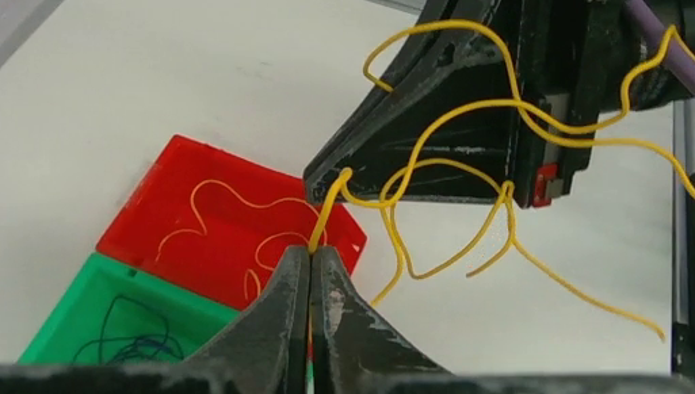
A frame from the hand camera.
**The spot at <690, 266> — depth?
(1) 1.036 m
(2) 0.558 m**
2

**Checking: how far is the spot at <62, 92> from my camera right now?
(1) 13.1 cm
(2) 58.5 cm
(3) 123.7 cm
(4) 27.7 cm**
2

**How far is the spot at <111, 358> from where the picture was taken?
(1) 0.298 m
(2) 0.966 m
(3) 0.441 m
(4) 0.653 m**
3

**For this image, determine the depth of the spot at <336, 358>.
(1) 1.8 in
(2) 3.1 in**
2

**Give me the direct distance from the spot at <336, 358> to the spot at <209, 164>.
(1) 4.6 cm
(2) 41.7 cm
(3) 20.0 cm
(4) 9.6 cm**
2

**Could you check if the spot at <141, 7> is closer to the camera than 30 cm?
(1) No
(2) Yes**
1

